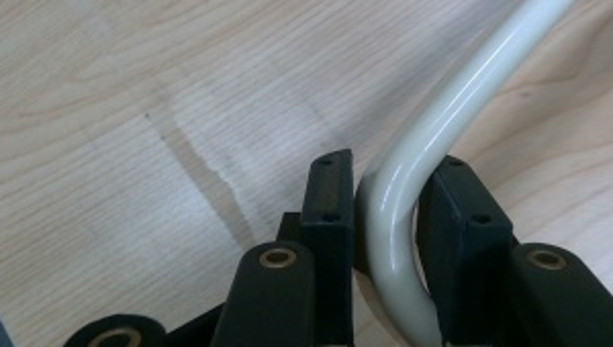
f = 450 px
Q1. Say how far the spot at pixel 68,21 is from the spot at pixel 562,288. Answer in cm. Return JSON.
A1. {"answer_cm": 18.6}

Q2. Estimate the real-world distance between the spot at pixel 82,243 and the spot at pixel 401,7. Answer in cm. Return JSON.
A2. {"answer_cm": 13.7}

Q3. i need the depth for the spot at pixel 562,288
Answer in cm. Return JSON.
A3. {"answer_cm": 6.3}

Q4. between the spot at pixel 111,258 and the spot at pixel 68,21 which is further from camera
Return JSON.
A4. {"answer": "spot at pixel 68,21"}

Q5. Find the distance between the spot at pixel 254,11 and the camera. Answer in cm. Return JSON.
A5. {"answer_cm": 16.4}

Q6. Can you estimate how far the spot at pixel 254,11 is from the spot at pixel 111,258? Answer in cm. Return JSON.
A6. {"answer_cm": 9.9}

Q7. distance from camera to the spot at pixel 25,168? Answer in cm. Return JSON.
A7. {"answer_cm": 16.5}

